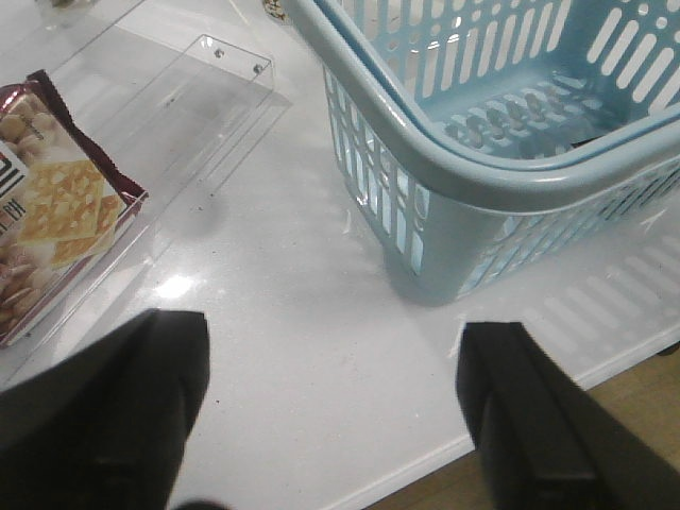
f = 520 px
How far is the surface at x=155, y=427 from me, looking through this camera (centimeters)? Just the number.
7.9

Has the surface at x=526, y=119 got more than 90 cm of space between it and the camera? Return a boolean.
false

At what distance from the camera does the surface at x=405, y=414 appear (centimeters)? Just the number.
33.8

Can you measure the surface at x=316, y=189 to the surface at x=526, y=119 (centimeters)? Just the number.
20.1

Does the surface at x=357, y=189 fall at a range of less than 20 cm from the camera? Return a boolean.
false

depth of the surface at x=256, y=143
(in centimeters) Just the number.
46.6

